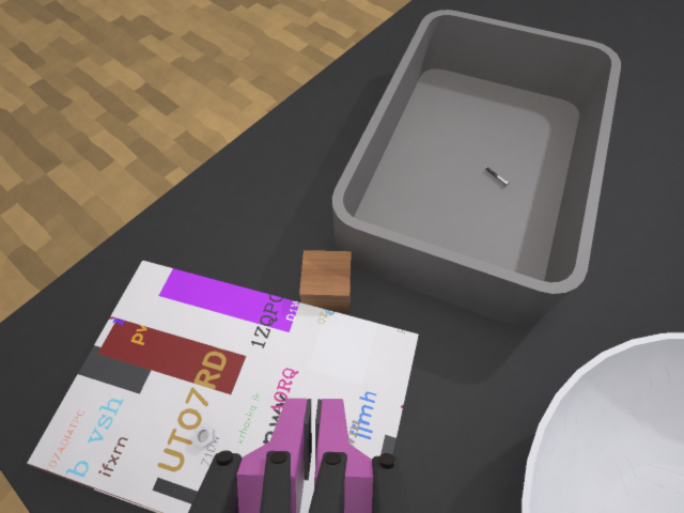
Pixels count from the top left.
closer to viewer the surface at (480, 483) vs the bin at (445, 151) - The surface at (480, 483).
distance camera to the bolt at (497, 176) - 319 mm.
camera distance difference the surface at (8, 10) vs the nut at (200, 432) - 1345 mm.
